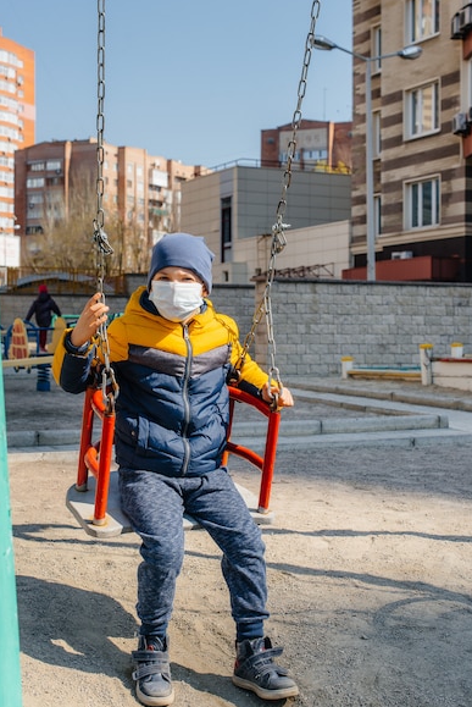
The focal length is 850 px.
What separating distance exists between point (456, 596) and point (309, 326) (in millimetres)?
14895

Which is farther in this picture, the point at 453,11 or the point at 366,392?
the point at 453,11

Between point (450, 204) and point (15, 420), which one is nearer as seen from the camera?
point (15, 420)

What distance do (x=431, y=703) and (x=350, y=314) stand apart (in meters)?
16.6

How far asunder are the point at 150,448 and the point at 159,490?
0.16m

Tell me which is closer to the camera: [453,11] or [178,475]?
[178,475]

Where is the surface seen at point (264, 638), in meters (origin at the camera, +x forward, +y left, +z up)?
(3.00, -0.10, -1.01)

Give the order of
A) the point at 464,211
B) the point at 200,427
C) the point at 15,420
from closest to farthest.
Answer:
the point at 200,427 → the point at 15,420 → the point at 464,211

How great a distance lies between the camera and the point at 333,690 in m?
2.86

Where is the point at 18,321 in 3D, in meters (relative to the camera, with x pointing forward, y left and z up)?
(15.28, 3.93, 0.57)

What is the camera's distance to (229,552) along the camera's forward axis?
121 inches

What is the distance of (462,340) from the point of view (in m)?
20.2

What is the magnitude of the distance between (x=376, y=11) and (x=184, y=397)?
31.5 meters

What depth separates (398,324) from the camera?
19589 mm

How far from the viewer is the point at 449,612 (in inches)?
142

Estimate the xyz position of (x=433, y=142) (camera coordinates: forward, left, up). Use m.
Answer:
(27.85, -6.49, 6.93)

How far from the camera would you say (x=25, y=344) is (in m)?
14.9

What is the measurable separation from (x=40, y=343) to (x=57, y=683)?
681 inches

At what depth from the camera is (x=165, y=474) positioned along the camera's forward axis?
10.3 ft

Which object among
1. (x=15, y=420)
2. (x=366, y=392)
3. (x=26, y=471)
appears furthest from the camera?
(x=366, y=392)

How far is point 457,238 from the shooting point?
26.8m

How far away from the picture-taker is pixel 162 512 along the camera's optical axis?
3005mm

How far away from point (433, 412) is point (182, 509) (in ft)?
27.9
